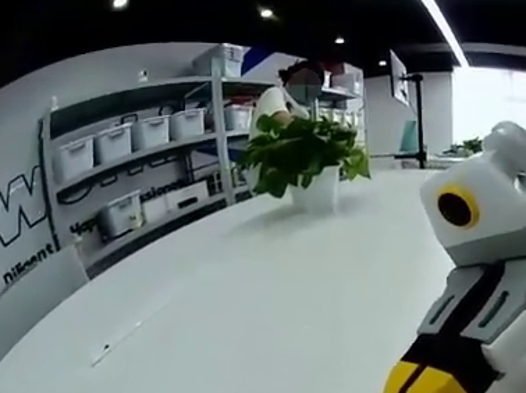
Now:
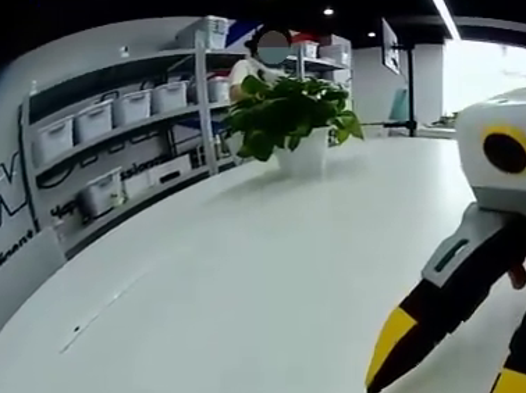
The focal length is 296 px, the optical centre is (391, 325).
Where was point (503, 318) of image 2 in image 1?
hidden
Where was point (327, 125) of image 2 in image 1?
[338, 164]
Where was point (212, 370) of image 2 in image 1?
[234, 384]
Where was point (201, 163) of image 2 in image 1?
[217, 190]
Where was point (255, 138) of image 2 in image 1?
[270, 175]
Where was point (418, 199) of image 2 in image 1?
[418, 236]
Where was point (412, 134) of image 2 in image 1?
[422, 165]
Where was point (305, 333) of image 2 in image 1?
[312, 357]
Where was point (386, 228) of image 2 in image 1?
[386, 265]
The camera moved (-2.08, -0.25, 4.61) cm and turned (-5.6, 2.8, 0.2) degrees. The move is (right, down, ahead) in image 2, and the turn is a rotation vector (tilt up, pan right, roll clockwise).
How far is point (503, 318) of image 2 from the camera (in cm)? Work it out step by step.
Match in image 1: hidden, so can't triangulate
Depth by eye ≈ 22.9 cm
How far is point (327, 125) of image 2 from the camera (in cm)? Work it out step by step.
Match in image 1: (338, 164)
Lens distortion: too large to triangulate
Depth by eye ≈ 61.0 cm
